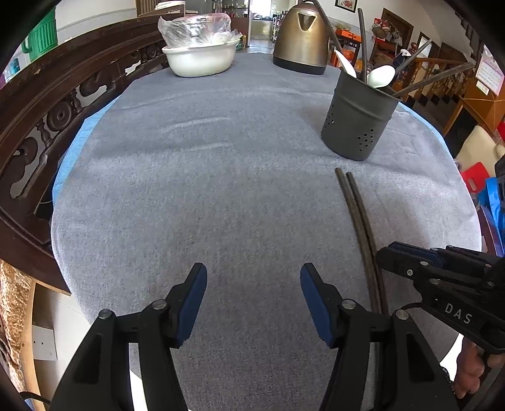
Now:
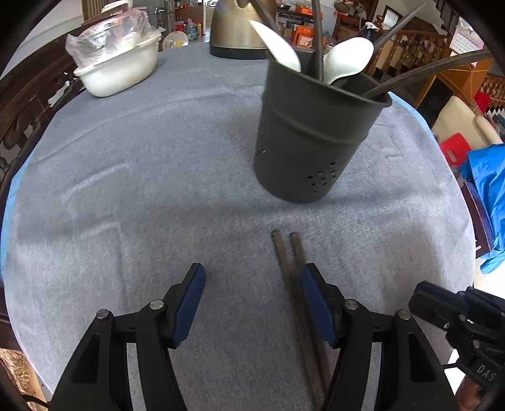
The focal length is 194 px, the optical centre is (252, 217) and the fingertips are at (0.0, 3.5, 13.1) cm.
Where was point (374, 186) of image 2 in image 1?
[396, 164]
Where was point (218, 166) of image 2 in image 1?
[298, 131]
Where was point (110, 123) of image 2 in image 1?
[203, 94]
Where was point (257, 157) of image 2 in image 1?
[326, 128]
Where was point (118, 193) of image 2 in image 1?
[225, 131]
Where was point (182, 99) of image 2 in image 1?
[264, 90]
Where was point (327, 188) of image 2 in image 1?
[367, 152]
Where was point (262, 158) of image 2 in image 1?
[330, 127]
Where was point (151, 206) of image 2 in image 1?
[256, 141]
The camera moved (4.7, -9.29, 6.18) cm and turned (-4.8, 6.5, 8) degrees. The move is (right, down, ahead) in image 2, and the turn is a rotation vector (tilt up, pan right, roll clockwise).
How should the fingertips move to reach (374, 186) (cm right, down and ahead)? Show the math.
Match in image 1: (396, 164)
Lens distortion: too large to triangulate
Depth by eye ≈ 17.5 cm
Right of the camera ≈ 13.0 cm
Down from the camera ≈ -3.3 cm
Offset = (right, down, depth) - fingertips = (13.0, -3.3, 17.5) - (0.0, 3.5, 13.1) = (13.0, -6.8, 4.4) cm
Between the fingers? no
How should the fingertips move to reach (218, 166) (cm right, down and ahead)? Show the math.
Match in image 1: (298, 131)
Lens distortion: too large to triangulate
Depth by eye ≈ 16.4 cm
Right of the camera ≈ -3.0 cm
Down from the camera ≈ -4.4 cm
Offset = (right, down, depth) - fingertips = (-3.0, -4.4, 16.4) - (0.0, 3.5, 13.1) = (-3.0, -7.9, 3.3) cm
Between the fingers? no
